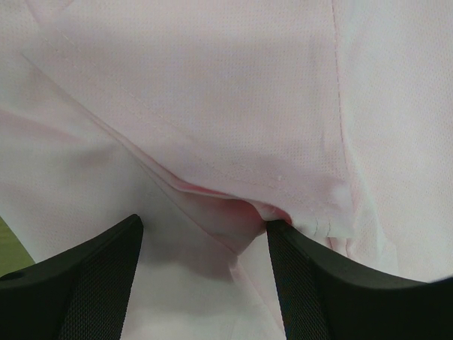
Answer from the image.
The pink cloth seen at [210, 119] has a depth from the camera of 14cm.
